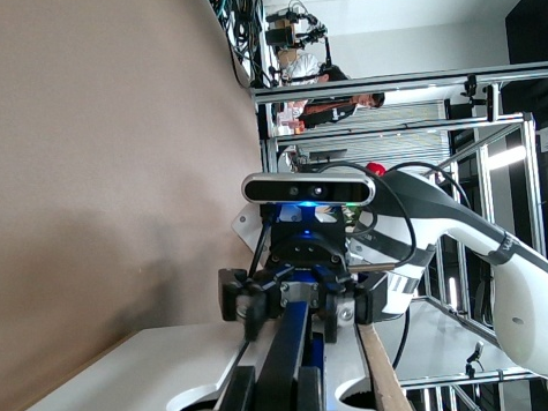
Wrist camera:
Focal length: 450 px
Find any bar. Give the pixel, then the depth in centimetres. (x=283, y=370), 14.8 cm
